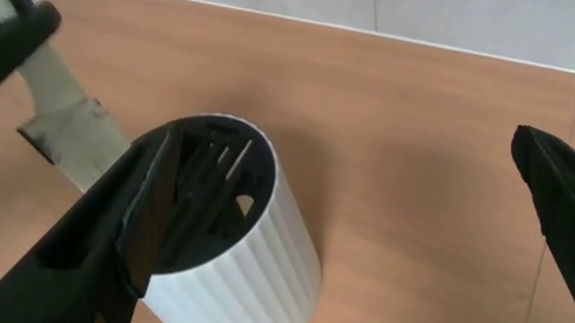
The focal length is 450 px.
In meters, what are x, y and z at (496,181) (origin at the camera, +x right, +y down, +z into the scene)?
(0.242, 0.023, 0.499)

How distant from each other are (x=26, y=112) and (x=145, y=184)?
0.761 metres

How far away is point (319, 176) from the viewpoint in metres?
0.549

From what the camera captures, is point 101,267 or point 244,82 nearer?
point 101,267

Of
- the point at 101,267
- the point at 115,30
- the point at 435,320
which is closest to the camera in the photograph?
the point at 101,267

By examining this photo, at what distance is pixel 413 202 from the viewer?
1.652 feet

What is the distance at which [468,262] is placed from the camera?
448 millimetres

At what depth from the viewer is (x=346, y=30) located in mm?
723

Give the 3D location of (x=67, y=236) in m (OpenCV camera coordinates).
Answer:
(-0.039, 0.013, 0.082)

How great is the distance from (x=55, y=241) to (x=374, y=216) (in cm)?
44.7

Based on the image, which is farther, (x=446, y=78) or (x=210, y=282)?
(x=446, y=78)

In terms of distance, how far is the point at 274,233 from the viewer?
1.056 feet

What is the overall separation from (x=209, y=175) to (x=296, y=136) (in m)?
0.272

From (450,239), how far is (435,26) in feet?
1.088

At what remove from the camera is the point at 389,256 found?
469mm

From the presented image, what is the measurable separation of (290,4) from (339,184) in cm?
36.9

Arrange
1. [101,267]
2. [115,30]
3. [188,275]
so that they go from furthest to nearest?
[115,30], [188,275], [101,267]

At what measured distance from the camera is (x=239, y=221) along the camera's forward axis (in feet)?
1.007

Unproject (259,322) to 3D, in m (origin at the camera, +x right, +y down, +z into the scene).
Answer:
(-0.022, 0.130, 0.366)

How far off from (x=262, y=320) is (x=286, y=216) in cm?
9.7

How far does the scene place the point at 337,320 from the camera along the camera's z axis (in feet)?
1.439

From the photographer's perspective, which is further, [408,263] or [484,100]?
[484,100]

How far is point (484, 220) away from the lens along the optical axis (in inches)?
18.61
